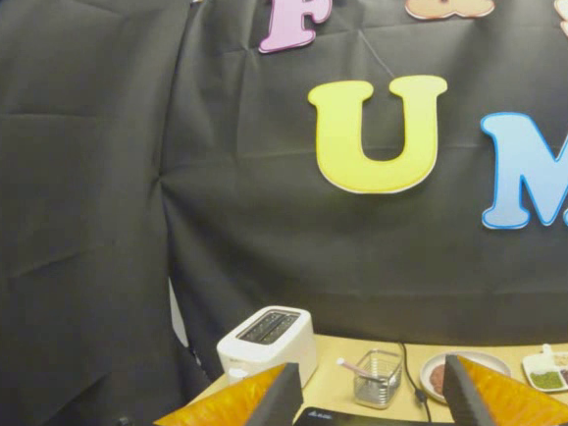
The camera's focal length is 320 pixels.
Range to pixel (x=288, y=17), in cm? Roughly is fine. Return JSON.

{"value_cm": 81}

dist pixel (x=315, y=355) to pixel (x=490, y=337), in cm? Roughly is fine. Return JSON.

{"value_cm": 47}

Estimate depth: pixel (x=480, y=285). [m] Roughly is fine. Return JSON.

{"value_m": 0.64}

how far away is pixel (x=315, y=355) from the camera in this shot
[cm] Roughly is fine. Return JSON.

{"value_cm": 69}

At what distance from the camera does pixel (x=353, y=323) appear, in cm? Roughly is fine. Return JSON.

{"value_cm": 82}

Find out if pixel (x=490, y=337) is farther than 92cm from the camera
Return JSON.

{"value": false}

